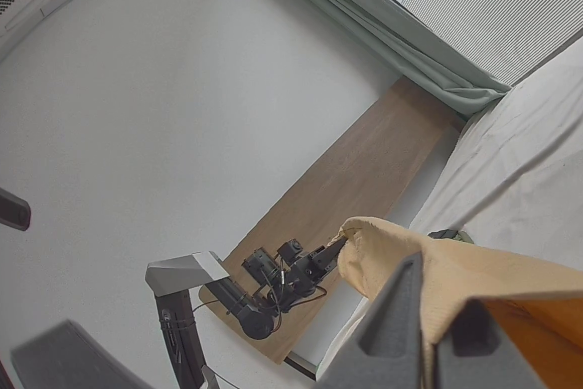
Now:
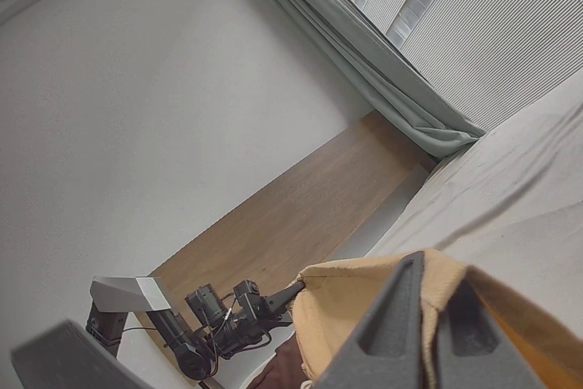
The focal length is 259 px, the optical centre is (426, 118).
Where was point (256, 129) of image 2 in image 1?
[295, 110]
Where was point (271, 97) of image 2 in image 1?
[302, 77]
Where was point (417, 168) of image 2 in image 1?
[448, 127]
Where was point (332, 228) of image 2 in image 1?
[384, 190]
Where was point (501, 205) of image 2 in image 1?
[553, 144]
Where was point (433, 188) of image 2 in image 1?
[471, 142]
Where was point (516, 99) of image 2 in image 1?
[536, 54]
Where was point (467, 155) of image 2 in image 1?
[497, 110]
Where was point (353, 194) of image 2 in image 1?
[397, 157]
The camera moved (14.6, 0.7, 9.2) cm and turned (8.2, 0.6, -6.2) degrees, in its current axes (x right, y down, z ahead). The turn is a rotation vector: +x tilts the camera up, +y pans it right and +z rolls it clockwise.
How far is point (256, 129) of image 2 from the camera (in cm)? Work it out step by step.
Match in image 1: (295, 110)
Lens distortion: too large to triangulate
Estimated depth ~ 109.5 cm
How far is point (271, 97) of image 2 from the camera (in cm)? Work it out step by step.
Match in image 1: (302, 77)
Lens distortion: too large to triangulate
Estimated depth ~ 122.0 cm
